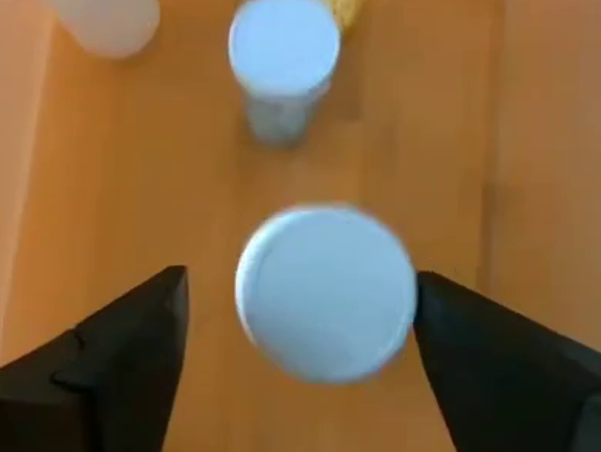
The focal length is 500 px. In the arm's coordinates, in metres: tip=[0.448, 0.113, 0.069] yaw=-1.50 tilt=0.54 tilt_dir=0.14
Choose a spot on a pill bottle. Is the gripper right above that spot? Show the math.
Pill bottle: at (324, 292)
Going straight down, the gripper lands at: (309, 297)
Gap right in the image ~ 0.003 m
Gap up in the image ~ 0.001 m
Image right, in the arm's axes = (cos(yaw), sin(yaw)) = (cos(-1.50), sin(-1.50)) = (0.071, -0.997)
Image up, in the arm's axes = (-sin(yaw), cos(yaw)) = (0.997, 0.071)
Move = gap right * image right + gap up * image up = 0.003 * (0.071, -0.997) + 0.001 * (0.997, 0.071) = (0.001, -0.003) m
Goal = tip + move = (0.448, 0.113) + (0.001, -0.003) = (0.449, 0.110) m
Length of the move = sqrt(0.001**2 + (-0.003)**2) = 0.003 m
Lined up (within 0.02 m)? 0.003 < 0.02, so yes
